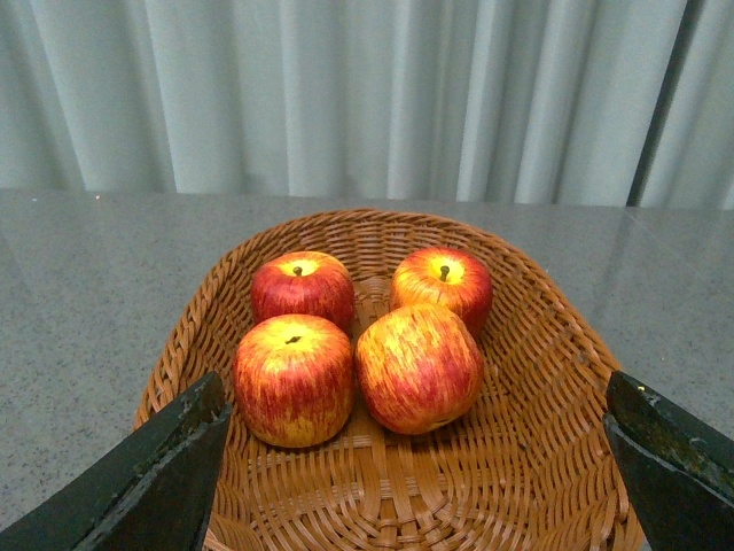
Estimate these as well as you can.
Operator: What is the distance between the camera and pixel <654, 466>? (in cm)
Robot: 8.1
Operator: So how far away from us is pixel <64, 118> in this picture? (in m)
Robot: 0.617
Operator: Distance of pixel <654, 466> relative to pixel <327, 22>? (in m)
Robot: 0.594
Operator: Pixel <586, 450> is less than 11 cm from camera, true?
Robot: No.
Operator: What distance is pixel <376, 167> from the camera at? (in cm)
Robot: 66.0
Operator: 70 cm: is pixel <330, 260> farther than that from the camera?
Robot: No.
